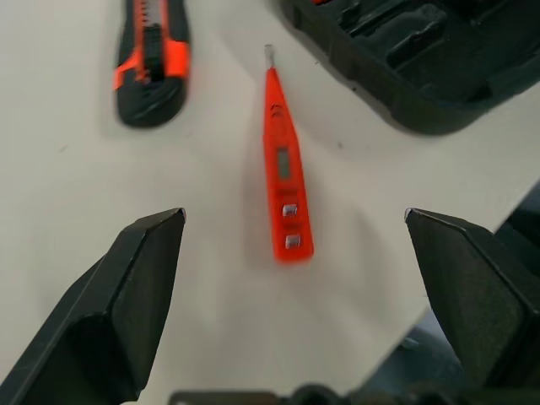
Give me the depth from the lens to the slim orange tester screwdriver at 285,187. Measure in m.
0.148
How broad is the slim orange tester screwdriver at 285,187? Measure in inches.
0.6
